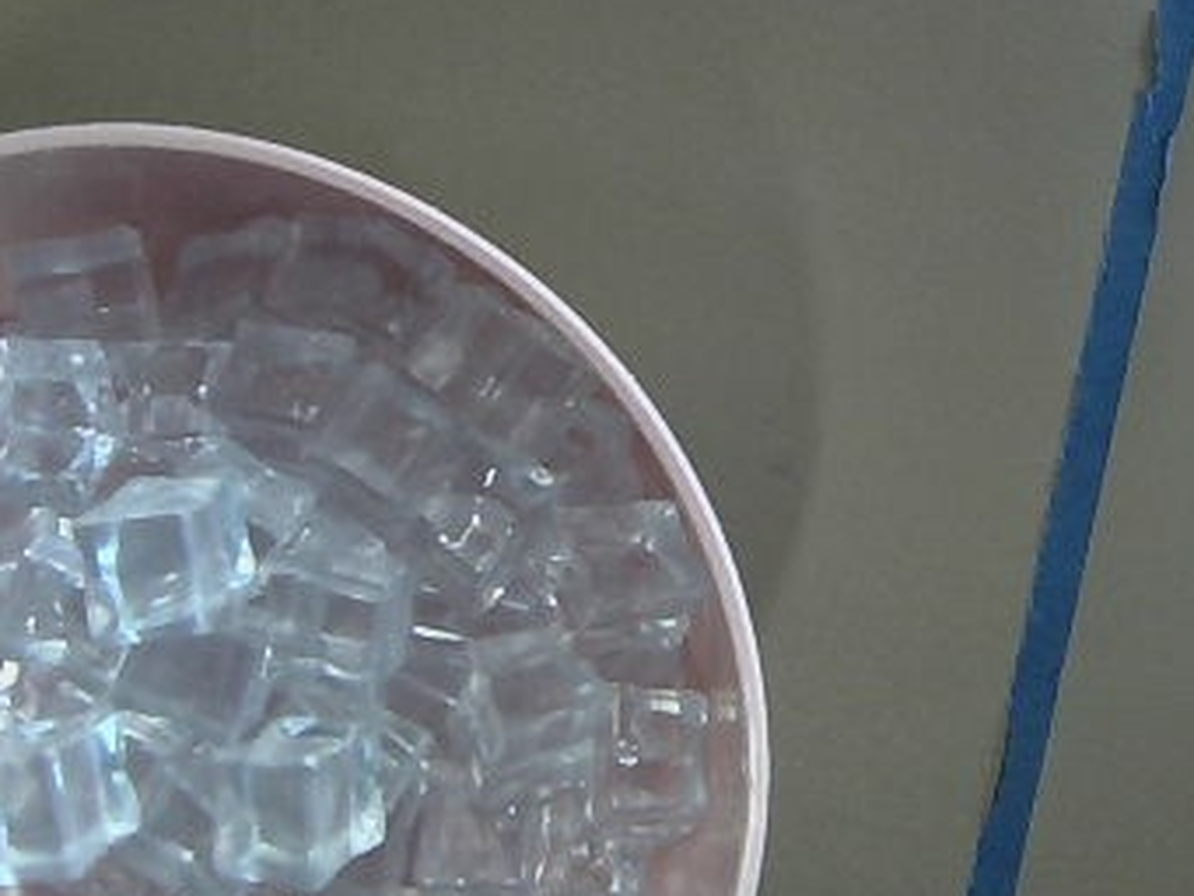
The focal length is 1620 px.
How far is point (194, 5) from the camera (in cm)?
34.7
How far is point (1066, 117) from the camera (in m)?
0.339
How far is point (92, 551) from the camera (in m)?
0.293
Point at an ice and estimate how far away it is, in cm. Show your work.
Position in the image: (85, 288)
Endpoints: (19, 301), (150, 279)
Apparent size = √((150 − 19)² + (301 − 279)²) = 133 px
Physical size ≈ 2.4 cm
Distance from the camera = focal length × physical size / apparent size = 1620 × 2.4 / 133 = 29.2 cm
